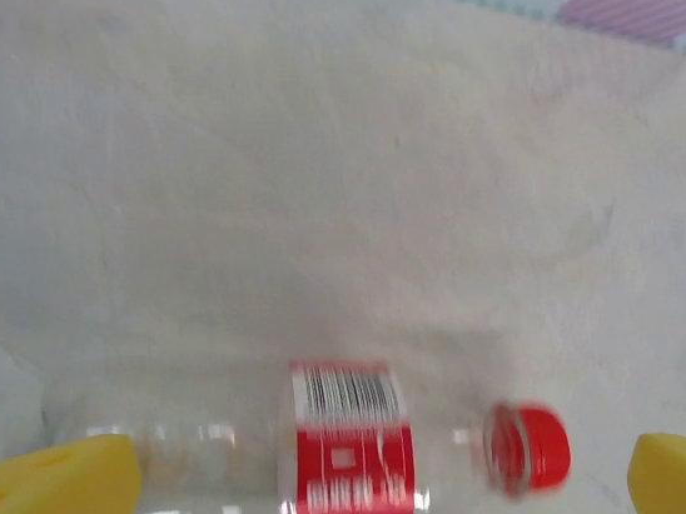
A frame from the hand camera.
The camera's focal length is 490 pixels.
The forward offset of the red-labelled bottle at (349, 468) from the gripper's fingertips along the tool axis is 0.02m.
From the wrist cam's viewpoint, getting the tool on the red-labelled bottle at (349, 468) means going down.
